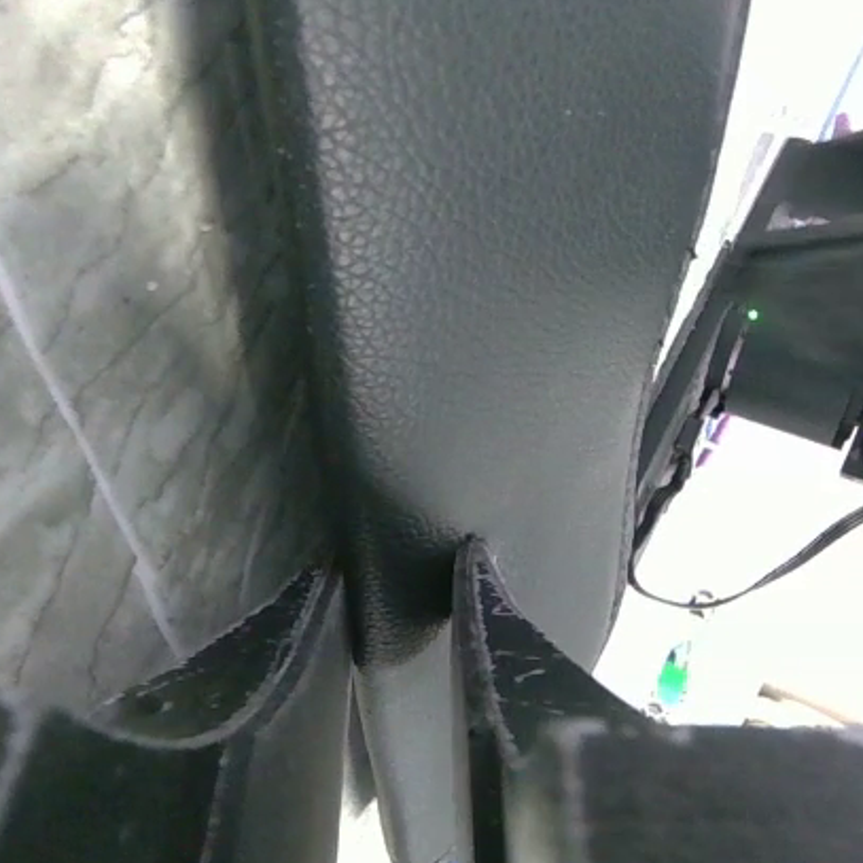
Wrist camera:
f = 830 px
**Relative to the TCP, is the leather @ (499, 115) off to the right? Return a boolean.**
True

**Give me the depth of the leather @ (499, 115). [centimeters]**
11.1 centimetres

